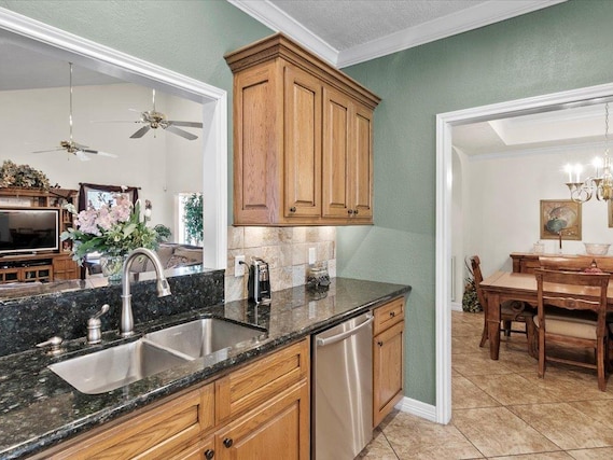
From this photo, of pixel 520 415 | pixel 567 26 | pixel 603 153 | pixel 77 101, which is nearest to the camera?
pixel 567 26

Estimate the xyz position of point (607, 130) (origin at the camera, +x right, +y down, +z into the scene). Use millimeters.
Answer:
(4002, -1321, 4709)

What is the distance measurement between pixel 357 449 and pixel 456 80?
8.28 ft

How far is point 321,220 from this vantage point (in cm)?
230

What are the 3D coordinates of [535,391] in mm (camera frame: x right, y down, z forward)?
(2020, 1424, 3103)

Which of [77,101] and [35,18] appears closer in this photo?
[35,18]

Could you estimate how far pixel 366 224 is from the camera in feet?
9.26

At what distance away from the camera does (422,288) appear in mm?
2647

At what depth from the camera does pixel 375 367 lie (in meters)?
2.29

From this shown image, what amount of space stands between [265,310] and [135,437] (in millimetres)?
1005

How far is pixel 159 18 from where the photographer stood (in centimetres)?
174

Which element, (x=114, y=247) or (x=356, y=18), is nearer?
(x=114, y=247)

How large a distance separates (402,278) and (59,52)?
2481 millimetres

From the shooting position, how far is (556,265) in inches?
202

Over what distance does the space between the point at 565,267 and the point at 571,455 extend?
3.57 m

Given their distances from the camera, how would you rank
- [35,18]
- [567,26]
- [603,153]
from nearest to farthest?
[35,18], [567,26], [603,153]

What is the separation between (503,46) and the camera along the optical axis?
2314mm

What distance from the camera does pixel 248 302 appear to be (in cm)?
215

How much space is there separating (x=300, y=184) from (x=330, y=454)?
149 cm

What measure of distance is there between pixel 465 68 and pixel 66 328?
2.80 metres

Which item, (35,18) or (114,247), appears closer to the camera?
(35,18)

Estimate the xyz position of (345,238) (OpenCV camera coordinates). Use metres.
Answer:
(0.34, 0.08, 3.07)

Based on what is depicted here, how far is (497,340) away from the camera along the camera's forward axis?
3.78 metres
